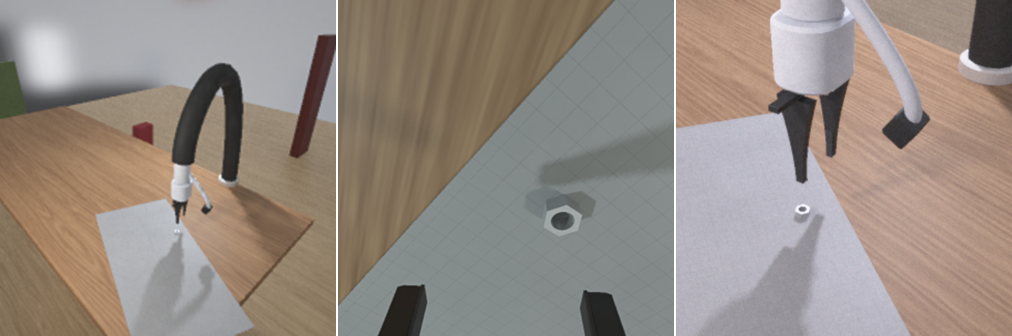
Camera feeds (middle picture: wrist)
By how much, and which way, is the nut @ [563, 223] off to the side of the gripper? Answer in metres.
0.022 right
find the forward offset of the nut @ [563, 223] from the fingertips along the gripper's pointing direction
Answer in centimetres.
4.2
